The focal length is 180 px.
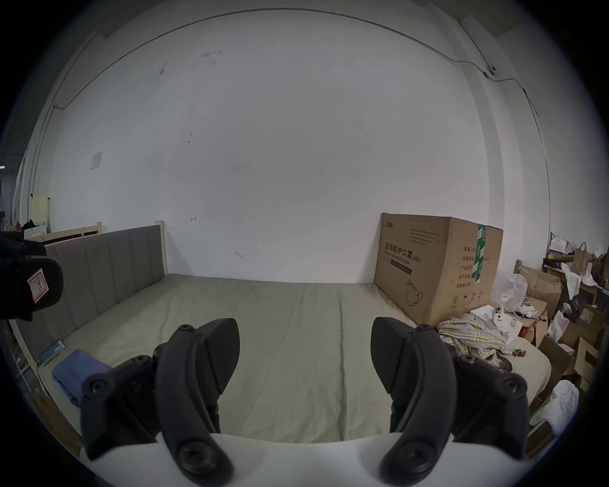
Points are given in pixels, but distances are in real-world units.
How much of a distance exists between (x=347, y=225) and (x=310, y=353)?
817mm

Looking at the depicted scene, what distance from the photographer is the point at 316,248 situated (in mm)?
1139

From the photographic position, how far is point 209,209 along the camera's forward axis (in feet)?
3.42

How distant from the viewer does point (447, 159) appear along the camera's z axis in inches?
41.15

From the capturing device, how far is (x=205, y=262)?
109.5 centimetres

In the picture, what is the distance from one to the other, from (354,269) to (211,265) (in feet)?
3.18

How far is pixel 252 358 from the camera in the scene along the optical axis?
471mm

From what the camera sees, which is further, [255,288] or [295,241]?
[295,241]

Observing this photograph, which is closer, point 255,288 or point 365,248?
point 255,288

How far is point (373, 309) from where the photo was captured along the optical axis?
819 mm

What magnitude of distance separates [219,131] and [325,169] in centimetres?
75.6

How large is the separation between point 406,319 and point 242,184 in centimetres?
117.1

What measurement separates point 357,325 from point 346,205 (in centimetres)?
72.7

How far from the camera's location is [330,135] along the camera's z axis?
3.350 feet

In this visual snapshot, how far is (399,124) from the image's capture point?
1009 millimetres

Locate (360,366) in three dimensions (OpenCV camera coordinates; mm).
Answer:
(173, 378, 454)

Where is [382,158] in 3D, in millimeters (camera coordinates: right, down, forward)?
(529, -580, 1057)

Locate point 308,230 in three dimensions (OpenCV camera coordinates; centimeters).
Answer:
(2.8, -8.6, 111.6)

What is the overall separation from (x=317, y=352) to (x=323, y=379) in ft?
0.38

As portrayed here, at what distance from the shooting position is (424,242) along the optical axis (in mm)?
710

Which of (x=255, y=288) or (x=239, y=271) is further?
(x=239, y=271)
